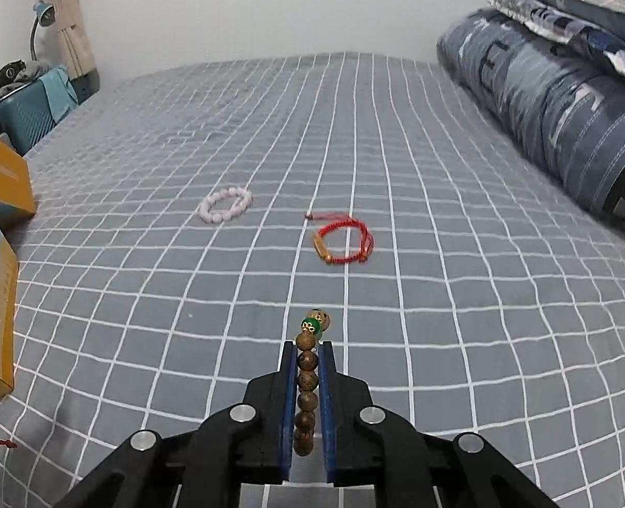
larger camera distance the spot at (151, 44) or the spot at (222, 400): the spot at (151, 44)
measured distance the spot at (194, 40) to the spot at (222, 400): 125.0 cm
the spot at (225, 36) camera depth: 94.9 cm
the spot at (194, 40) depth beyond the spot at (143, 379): 74.0 cm
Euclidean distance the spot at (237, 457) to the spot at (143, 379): 20.0 cm
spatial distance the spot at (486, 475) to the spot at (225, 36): 129.5 cm
